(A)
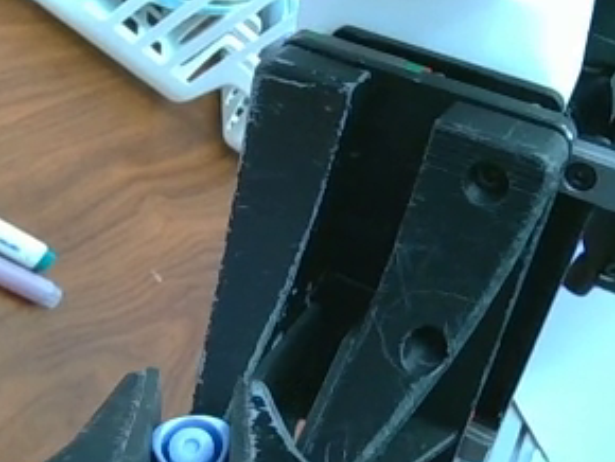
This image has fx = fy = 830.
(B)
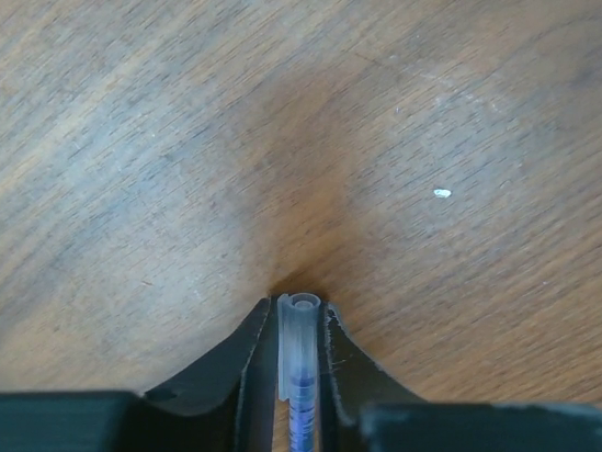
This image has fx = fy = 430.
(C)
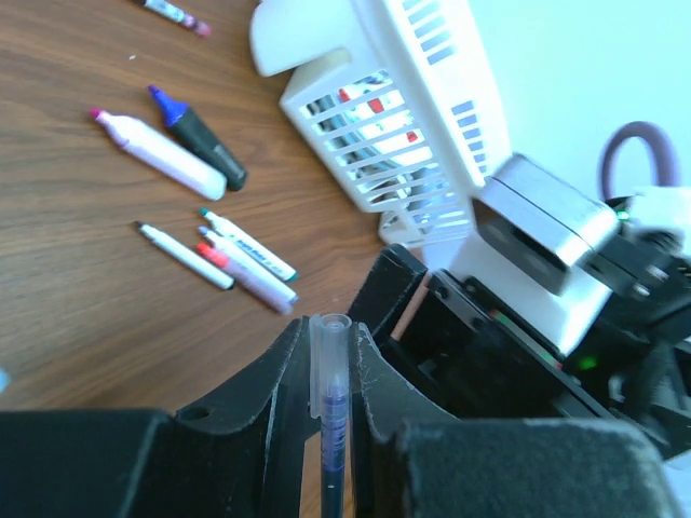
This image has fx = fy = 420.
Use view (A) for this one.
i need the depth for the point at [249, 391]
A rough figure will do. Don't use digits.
Five inches.
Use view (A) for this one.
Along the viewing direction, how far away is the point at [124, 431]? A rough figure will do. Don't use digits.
Four inches.
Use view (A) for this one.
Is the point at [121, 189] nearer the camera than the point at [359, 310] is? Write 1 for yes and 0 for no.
0
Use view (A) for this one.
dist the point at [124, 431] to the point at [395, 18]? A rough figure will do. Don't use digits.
Four inches.
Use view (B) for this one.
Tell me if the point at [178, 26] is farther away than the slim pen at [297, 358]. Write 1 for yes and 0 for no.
0
